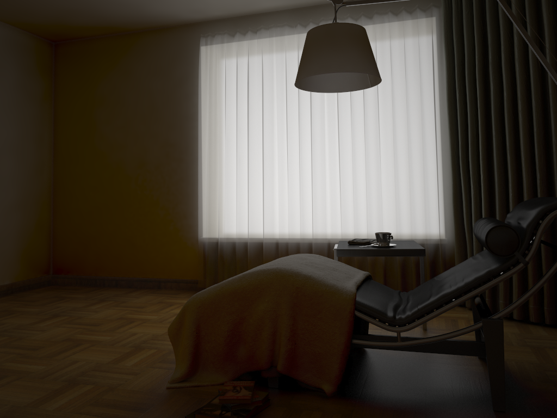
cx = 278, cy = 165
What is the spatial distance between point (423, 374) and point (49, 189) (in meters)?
4.05

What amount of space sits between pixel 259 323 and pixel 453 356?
42.2 inches

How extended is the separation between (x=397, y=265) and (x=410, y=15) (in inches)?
78.4

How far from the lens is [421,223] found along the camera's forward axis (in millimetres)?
3727

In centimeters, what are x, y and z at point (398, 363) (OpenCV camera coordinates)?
(59, 97, 235)

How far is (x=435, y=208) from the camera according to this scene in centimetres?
371

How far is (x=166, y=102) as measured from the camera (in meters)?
4.54

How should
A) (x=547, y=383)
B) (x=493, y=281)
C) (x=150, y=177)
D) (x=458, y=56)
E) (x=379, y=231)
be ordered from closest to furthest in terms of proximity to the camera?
1. (x=493, y=281)
2. (x=547, y=383)
3. (x=458, y=56)
4. (x=379, y=231)
5. (x=150, y=177)

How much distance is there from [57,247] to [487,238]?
426 cm

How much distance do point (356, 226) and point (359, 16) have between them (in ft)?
5.65

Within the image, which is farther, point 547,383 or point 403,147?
point 403,147

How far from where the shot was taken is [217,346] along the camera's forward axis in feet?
7.12

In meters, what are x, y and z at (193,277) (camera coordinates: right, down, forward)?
(-0.77, 1.02, 4.36)

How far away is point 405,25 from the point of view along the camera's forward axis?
12.6 feet

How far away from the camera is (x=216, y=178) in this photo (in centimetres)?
427

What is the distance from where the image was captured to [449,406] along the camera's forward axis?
186 centimetres

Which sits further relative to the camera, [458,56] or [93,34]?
[93,34]

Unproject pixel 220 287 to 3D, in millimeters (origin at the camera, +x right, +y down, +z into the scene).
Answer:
(-269, 557, 2208)

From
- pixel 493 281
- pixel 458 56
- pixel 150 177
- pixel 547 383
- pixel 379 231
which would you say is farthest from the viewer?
pixel 150 177

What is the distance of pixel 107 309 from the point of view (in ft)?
12.0

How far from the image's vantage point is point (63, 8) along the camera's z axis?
13.5ft

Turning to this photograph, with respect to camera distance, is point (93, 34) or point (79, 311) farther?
point (93, 34)

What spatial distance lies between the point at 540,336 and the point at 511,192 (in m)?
0.88
